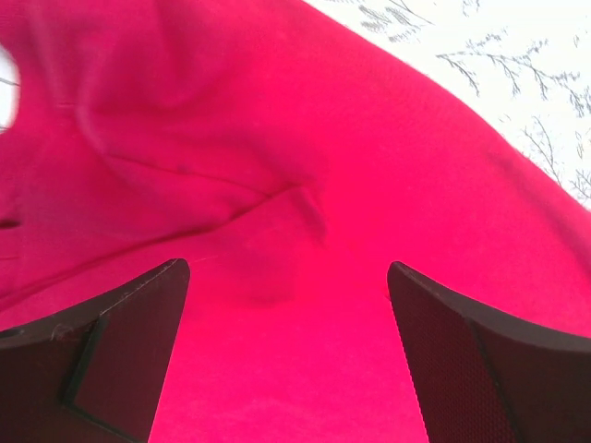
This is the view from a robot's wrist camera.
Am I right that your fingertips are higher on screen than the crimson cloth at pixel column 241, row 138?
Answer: no
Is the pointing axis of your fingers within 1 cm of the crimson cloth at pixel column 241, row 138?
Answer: no
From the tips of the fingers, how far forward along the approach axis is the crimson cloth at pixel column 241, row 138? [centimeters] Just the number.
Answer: 6.2
